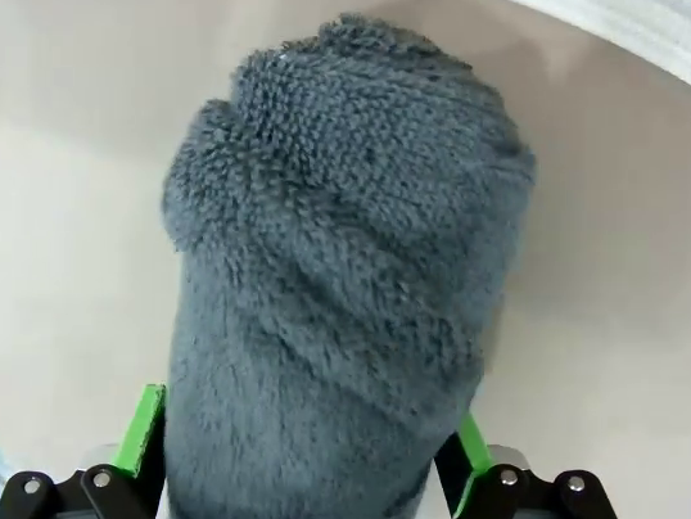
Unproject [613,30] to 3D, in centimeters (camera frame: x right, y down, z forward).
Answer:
(8.0, -6.7, 11.0)

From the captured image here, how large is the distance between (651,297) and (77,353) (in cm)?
24.3

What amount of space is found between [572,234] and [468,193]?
76 millimetres

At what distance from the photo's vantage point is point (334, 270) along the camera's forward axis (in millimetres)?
74

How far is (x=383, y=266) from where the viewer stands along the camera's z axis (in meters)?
0.074

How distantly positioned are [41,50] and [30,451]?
0.829 ft

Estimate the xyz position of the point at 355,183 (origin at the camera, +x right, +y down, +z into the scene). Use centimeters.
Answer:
(0.2, -1.2, 7.4)

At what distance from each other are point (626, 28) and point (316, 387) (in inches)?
5.09

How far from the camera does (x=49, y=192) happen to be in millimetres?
170

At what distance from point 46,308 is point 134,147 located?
101 millimetres

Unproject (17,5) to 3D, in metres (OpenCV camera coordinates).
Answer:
(-0.142, -0.112, 0.145)

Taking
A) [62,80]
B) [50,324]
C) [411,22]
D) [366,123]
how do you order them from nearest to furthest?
[366,123] < [411,22] < [62,80] < [50,324]

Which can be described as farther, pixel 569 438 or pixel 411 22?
pixel 569 438

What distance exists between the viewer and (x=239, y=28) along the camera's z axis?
0.439ft

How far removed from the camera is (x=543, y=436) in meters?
0.158

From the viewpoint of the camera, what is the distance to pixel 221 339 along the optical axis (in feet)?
0.264

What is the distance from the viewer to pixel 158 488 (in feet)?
0.316

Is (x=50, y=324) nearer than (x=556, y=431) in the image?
No

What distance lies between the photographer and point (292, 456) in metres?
0.080

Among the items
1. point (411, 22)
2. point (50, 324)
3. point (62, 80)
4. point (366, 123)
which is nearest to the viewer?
point (366, 123)

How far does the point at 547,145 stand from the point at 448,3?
0.166 feet

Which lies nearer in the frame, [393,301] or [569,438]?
[393,301]

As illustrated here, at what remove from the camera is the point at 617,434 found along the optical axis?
151 millimetres
